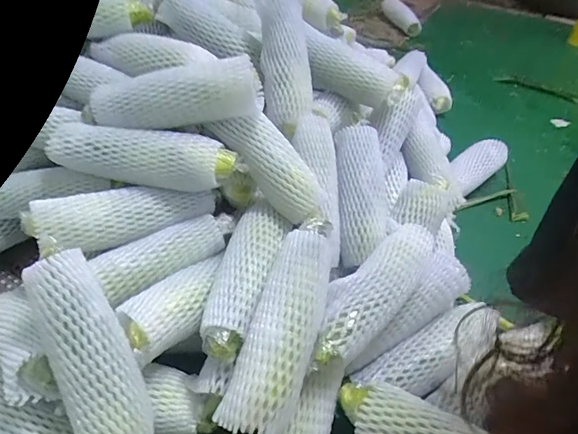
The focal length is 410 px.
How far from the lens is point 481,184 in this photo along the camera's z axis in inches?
31.50

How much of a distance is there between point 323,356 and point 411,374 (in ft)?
0.458

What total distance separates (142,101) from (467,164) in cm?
59.8

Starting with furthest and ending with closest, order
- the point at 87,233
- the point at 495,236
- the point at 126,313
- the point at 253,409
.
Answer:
the point at 495,236 → the point at 87,233 → the point at 126,313 → the point at 253,409

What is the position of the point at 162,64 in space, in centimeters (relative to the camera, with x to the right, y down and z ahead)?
(-16.9, -20.3, 54.2)

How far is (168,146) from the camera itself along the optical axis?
1.610 feet

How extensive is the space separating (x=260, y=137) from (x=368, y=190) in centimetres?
16.6

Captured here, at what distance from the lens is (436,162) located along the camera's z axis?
2.299 feet

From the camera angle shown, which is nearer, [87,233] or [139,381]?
[139,381]

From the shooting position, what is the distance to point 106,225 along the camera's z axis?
1.547ft

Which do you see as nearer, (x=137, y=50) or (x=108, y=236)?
(x=108, y=236)

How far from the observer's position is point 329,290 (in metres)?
0.467

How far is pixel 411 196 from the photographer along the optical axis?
578mm

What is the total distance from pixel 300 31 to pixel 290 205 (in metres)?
0.274

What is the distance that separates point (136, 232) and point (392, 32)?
1158mm

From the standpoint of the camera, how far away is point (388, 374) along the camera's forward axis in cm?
47.8

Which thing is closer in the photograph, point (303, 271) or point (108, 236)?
point (303, 271)

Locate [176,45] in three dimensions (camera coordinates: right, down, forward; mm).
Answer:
(-151, -231, 545)

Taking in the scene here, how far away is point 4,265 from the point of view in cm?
60.8

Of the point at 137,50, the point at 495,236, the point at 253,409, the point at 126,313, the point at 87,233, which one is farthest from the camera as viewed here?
the point at 495,236

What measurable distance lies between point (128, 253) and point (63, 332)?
126 millimetres

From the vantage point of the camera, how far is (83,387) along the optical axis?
36.5 cm

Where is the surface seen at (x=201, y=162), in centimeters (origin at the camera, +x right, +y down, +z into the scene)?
(-10.5, -6.5, 48.6)
